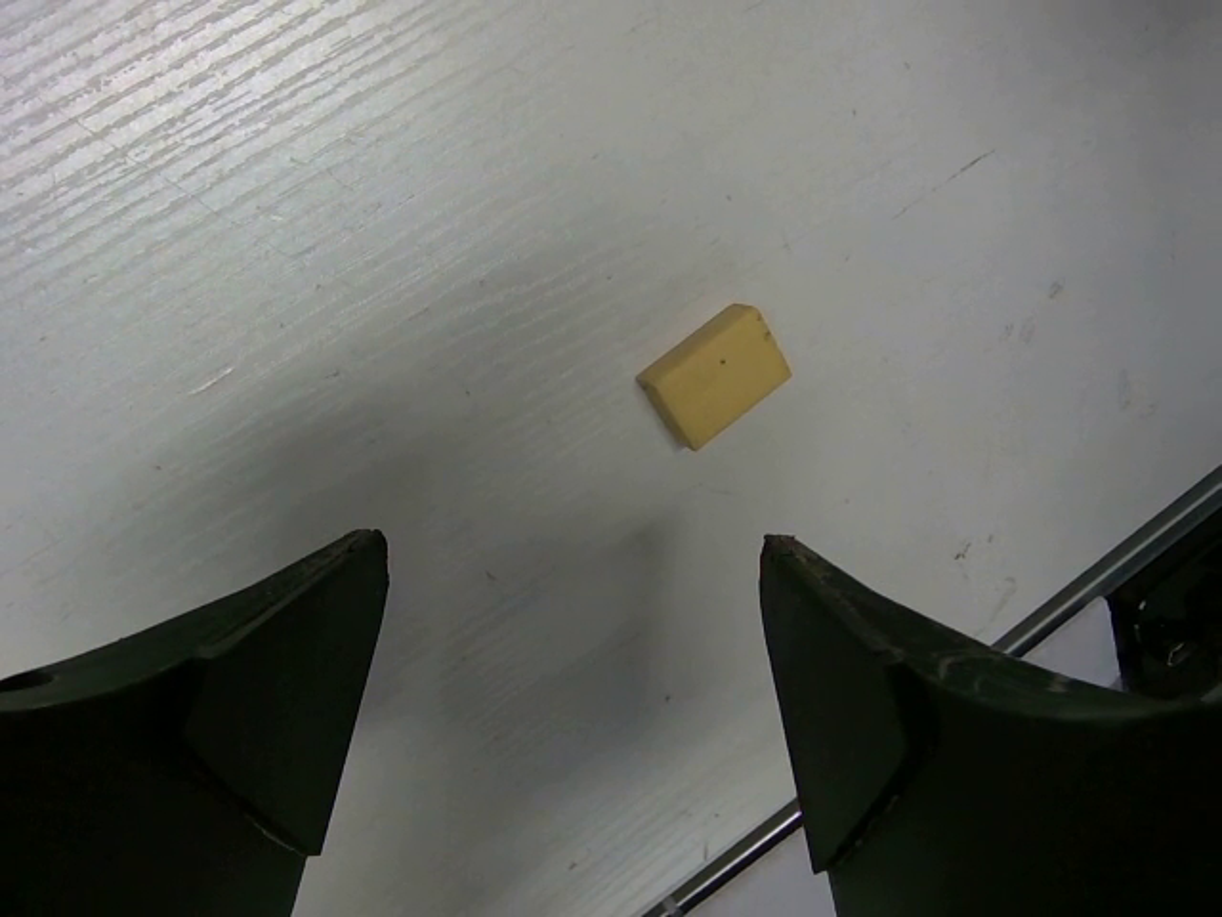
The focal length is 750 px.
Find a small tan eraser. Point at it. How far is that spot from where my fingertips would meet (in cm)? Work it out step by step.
Where the fingertips would meet: pixel (569, 550), depth ≈ 14.9 cm
Small tan eraser: pixel (728, 367), depth ≈ 18.3 cm
Ahead = object depth - fingertip depth = 18.3 - 14.9 = 3.4 cm
Right of the fingertips ≈ 3.7 cm
Down from the fingertips ≈ -4.1 cm
Straight-line distance = sqrt(ahead^2 + right^2 + down^2) = sqrt(3.4^2 + 3.7^2 + (-4.1)^2) = 6.5 cm
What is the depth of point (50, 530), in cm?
15.4
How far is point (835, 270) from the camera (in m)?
0.200
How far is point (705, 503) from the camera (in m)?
0.206
